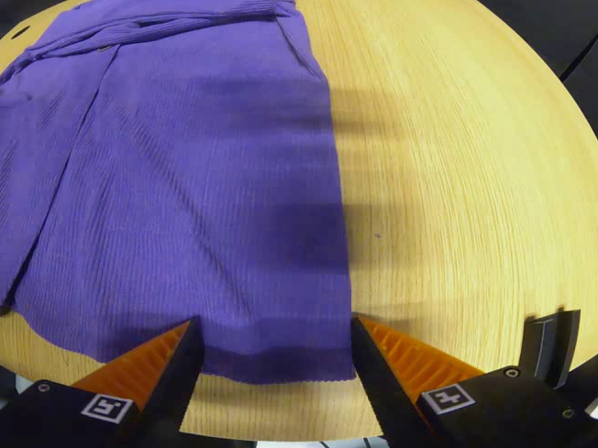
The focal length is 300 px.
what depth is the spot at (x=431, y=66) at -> 21.3 cm
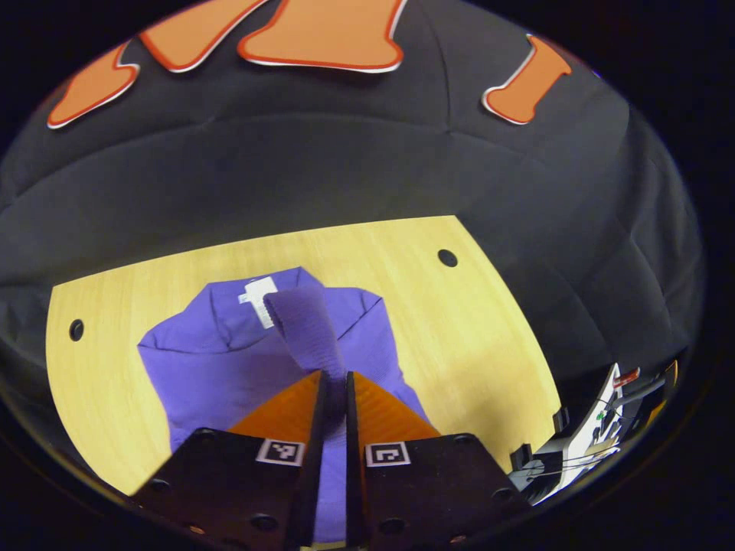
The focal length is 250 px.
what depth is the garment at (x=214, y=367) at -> 30.8 cm
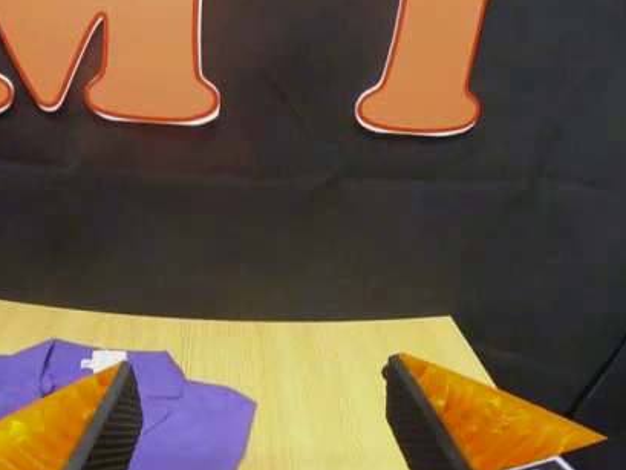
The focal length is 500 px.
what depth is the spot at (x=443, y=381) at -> 13.3 cm
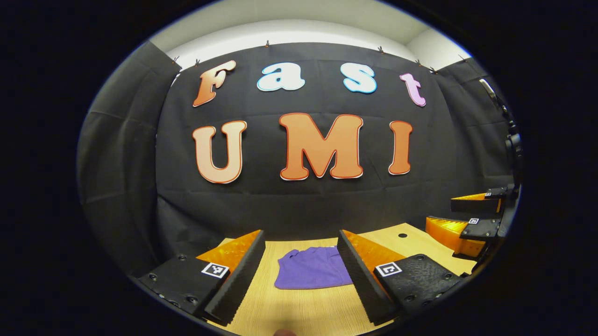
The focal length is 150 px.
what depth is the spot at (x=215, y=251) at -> 9.0 cm
